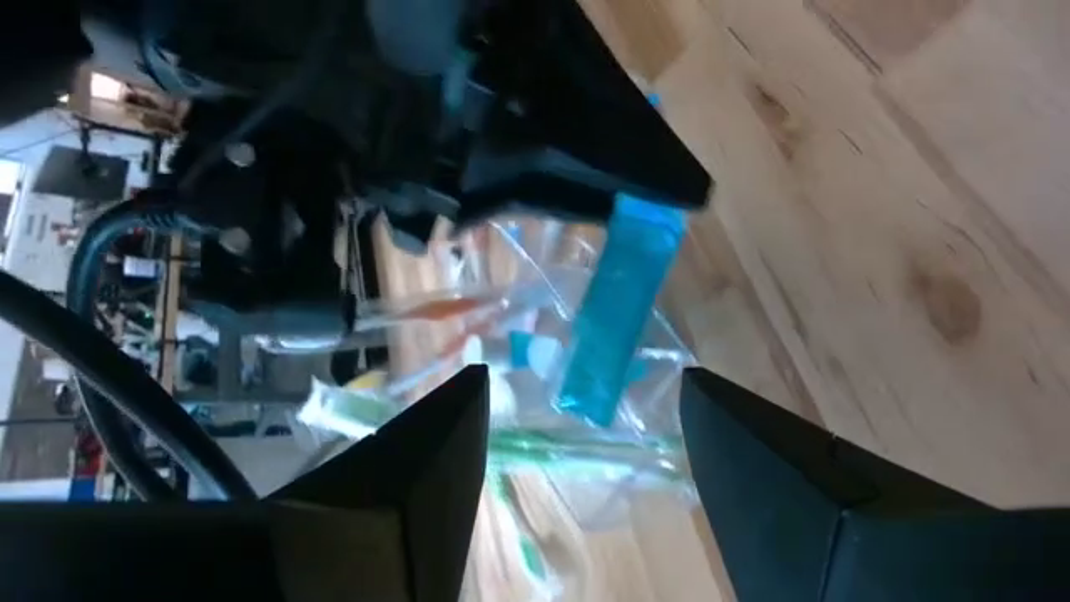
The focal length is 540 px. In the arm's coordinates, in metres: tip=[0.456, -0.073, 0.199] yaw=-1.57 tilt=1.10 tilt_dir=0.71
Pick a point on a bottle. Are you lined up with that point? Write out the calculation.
Bottle: pixel (617, 310)
Spot straight below the gripper: (923, 460)
Offset right in the image ≈ -0.024 m
Offset up in the image ≈ 0.036 m
Image right, in the arm's axes = (cos(yaw), sin(yaw)) = (cos(-1.57), sin(-1.57)) = (0.001, -1.000)
Image up, in the arm's axes = (-sin(yaw), cos(yaw)) = (1.000, 0.001)
Move = offset right × image right + offset up × image up = -0.024 × (0.001, -1.000) + 0.036 × (1.000, 0.001) = (0.036, 0.024) m
New position = tip + move = (0.456, -0.073) + (0.036, 0.024) = (0.492, -0.049) m
Length of the move = √(0.036² + 0.024²) = 0.043 m
Lined up (within 0.02 m)? 0.043 ≥ 0.02, so no
